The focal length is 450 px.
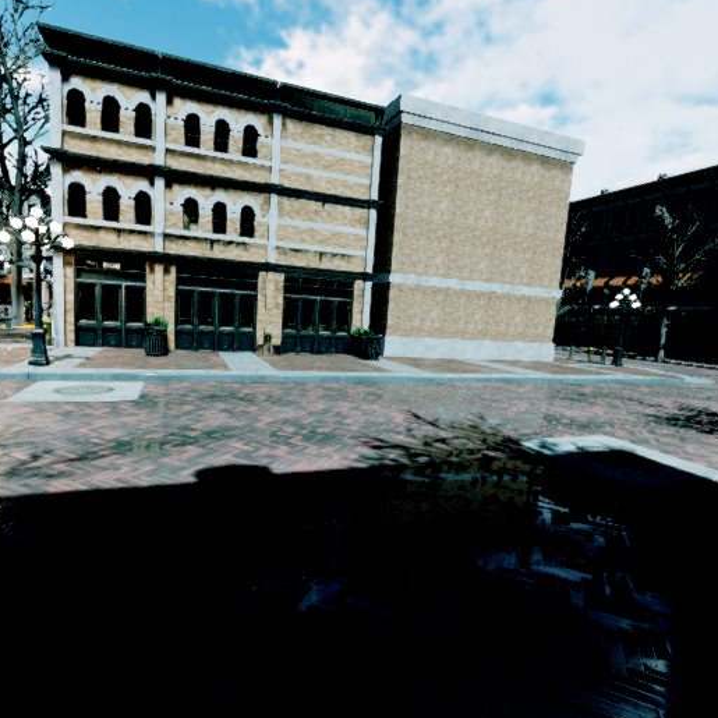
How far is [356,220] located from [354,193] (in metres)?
1.06

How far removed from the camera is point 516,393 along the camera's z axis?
1213 centimetres

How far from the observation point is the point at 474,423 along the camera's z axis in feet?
27.2

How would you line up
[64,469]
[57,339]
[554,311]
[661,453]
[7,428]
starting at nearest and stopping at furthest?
1. [64,469]
2. [7,428]
3. [661,453]
4. [57,339]
5. [554,311]

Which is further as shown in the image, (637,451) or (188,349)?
(188,349)

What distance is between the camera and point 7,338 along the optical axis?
1651cm

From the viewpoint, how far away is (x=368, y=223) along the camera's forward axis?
1809 centimetres

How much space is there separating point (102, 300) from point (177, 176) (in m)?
5.00

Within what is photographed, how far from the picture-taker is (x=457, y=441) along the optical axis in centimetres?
699

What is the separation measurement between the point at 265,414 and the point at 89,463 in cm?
320

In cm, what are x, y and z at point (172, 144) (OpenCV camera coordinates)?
(-637, -730, 1517)

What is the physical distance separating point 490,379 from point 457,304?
7001 millimetres

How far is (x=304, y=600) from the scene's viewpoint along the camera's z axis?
2.88 m

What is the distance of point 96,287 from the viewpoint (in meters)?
15.0

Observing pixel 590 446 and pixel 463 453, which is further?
pixel 590 446

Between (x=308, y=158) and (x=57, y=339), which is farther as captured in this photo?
(x=308, y=158)

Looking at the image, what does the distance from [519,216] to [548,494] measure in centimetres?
1862

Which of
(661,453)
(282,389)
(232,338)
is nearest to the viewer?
(661,453)

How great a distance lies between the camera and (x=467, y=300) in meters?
20.5

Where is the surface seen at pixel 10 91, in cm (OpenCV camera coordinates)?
(-1483, -1138, 1881)

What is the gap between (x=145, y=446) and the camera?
5662 millimetres

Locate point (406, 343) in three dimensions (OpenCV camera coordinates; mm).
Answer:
(2041, -659, 19440)

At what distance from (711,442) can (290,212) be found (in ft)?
47.3
